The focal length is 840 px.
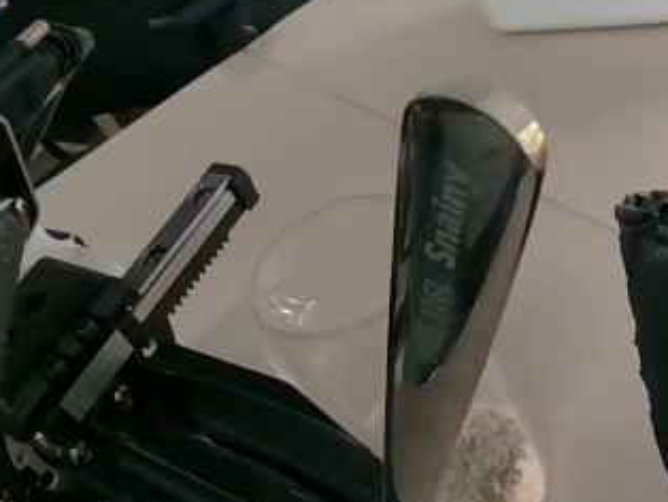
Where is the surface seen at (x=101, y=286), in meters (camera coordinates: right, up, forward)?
(-0.053, -0.008, 0.189)

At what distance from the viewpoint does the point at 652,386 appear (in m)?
0.10

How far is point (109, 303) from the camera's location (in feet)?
0.60

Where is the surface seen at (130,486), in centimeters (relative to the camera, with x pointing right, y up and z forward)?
(-4.0, -4.6, 16.8)

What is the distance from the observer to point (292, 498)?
156mm

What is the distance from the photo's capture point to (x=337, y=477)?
154 millimetres

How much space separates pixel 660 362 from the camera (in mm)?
94

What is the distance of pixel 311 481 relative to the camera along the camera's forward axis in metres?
0.16

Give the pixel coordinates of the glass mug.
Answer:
(305, 275)

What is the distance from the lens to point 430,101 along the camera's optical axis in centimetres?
10.2

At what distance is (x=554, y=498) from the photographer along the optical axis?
301 millimetres
